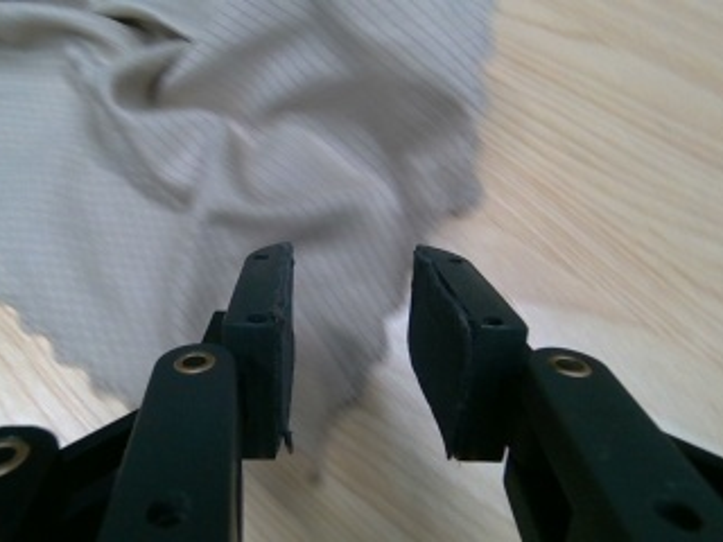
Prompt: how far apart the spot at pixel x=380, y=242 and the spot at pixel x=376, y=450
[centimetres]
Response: It comes to 5.7 centimetres.

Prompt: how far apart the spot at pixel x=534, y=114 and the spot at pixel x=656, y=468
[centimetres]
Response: It comes to 14.2 centimetres.

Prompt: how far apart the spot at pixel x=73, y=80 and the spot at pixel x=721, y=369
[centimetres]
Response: It comes to 21.5 centimetres.

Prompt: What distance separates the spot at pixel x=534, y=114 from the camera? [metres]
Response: 0.172 metres from the camera.

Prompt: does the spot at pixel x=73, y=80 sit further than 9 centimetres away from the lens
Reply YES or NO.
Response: YES

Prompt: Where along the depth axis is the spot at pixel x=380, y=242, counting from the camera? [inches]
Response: That's 5.6 inches.

